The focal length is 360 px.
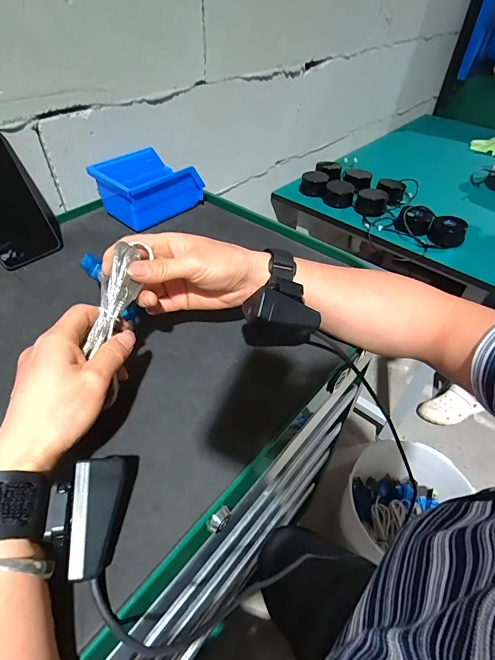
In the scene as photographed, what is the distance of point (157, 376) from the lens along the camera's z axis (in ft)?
1.171

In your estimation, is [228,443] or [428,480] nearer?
[228,443]

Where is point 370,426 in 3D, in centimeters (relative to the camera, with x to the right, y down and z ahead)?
(41.7, 32.7, 123.0)

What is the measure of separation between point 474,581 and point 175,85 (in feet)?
2.420

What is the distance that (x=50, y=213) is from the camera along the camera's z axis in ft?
1.819

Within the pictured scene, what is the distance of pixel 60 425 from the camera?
231 mm

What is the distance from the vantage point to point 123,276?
30.0cm

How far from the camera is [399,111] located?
1239 mm

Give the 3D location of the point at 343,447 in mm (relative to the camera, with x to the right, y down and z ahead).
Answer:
(321, 390, 1209)

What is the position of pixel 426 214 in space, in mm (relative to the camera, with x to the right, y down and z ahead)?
(388, -250, 786)

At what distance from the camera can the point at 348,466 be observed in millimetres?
1156

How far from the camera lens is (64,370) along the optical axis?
244 millimetres

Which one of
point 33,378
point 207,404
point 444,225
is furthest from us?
point 444,225

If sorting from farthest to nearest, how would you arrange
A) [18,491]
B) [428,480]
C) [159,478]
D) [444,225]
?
1. [428,480]
2. [444,225]
3. [159,478]
4. [18,491]

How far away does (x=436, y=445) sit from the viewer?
126.1 centimetres

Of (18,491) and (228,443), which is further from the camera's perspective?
(228,443)

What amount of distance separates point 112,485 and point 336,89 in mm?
1087

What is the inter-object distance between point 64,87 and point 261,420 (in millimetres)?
512

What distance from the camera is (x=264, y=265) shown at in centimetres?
34.7

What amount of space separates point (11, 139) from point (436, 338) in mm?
564

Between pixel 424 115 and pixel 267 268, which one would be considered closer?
pixel 267 268

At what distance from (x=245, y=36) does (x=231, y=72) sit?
0.168m

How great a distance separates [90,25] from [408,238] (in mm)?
667
